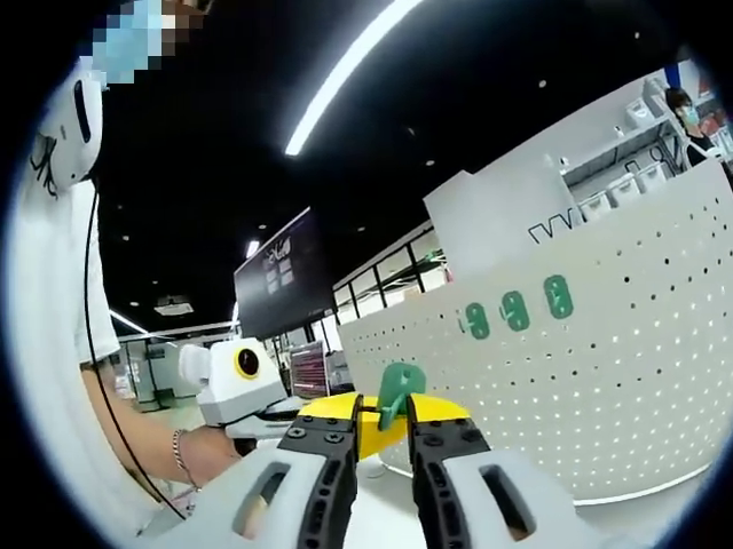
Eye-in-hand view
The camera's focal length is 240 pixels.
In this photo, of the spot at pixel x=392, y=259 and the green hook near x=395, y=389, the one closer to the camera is the green hook near x=395, y=389.
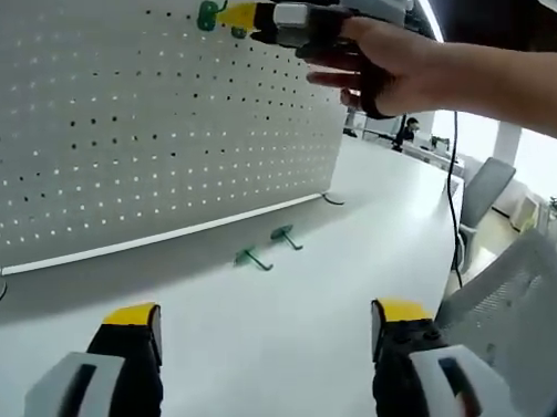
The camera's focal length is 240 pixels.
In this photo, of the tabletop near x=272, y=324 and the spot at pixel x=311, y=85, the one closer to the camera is the tabletop near x=272, y=324.
